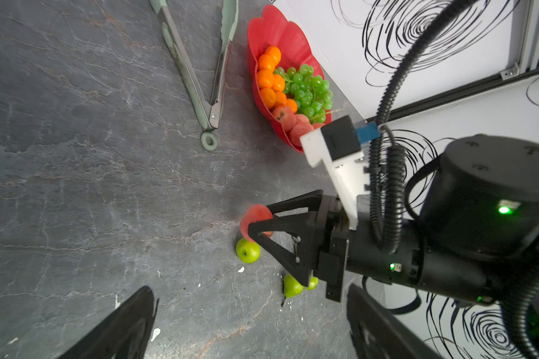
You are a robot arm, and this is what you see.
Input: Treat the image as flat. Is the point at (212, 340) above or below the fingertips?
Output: In the image, the point at (212, 340) is below the fingertips.
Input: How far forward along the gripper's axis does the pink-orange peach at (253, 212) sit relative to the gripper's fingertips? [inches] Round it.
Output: Estimated 6 in.
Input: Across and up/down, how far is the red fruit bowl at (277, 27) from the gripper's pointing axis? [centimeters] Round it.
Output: The gripper should go 5 cm to the right and 15 cm up.
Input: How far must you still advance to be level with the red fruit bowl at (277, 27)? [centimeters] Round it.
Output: Close to 40 cm.
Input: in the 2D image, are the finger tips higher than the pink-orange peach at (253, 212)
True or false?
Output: False.
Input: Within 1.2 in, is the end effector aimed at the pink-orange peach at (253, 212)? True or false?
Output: false
